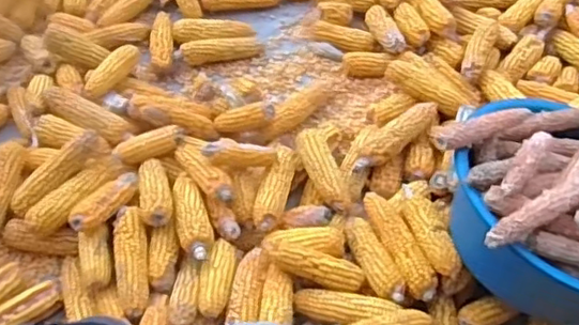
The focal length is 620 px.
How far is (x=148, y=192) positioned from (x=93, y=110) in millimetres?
224

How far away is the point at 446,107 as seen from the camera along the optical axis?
1100mm

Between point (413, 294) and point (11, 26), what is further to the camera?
point (11, 26)

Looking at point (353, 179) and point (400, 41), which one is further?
point (400, 41)

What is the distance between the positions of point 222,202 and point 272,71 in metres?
0.39

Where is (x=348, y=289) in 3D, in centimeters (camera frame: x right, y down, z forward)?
(8.5, 18.5, 91.8)

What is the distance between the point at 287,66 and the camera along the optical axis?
4.148 ft

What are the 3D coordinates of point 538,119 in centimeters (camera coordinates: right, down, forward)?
(36.1, -6.3, 92.9)

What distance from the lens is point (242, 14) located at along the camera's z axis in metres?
1.35

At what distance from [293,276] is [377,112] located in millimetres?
397

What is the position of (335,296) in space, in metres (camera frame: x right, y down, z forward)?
(0.065, 0.192, 0.899)

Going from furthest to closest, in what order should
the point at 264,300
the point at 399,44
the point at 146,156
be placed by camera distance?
the point at 399,44, the point at 146,156, the point at 264,300

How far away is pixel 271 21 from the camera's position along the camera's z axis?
53.71 inches

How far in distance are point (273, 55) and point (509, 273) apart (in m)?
0.65

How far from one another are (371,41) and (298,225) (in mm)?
469

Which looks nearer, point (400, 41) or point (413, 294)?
point (413, 294)

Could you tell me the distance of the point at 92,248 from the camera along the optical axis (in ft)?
2.99

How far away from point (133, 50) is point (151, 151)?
0.822 feet

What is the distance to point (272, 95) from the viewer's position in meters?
1.20

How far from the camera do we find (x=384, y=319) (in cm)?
84.6

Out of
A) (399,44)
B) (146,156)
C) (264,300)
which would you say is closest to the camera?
(264,300)

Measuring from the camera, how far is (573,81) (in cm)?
119.0

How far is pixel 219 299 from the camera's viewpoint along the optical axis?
2.851ft
